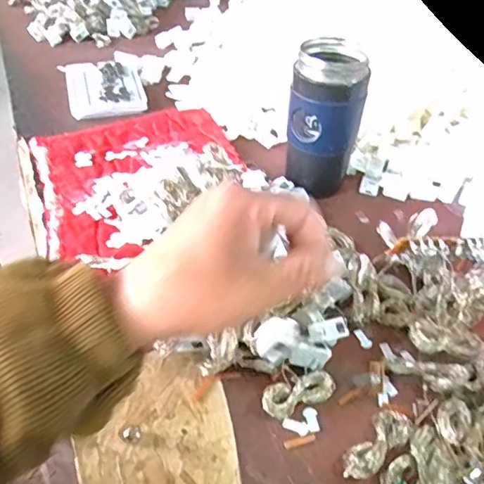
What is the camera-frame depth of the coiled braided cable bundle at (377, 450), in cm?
33.6
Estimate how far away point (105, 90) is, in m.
0.69
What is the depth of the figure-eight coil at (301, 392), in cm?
36.2
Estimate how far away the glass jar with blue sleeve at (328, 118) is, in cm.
51.4
